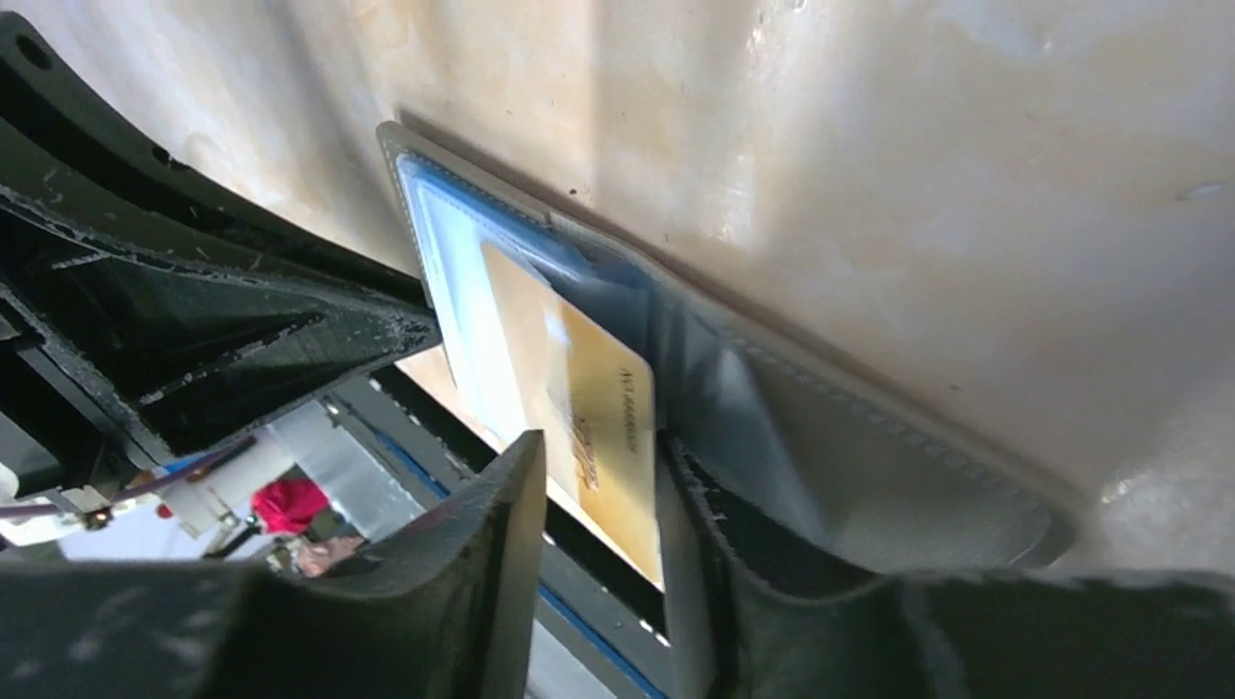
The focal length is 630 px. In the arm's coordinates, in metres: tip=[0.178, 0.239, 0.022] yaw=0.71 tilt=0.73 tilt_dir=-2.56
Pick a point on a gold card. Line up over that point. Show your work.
Gold card: pixel (580, 377)
Where the gripper would land: (601, 440)
Error right in the image ≈ -0.004 m
Error up in the image ≈ 0.020 m
Image right, in the arm's axes = (cos(yaw), sin(yaw)) = (cos(0.71), sin(0.71)) = (0.758, 0.652)
Image up, in the arm's axes = (-sin(yaw), cos(yaw)) = (-0.652, 0.758)
Move = error right × image right + error up × image up = -0.004 × (0.758, 0.652) + 0.020 × (-0.652, 0.758) = (-0.016, 0.013) m
Goal = tip + move = (0.178, 0.239) + (-0.016, 0.013) = (0.162, 0.252) m
Length of the move = √((-0.016)² + 0.013²) = 0.021 m
Already lined up (within 0.02 m)? 0.021 ≥ 0.02, so no
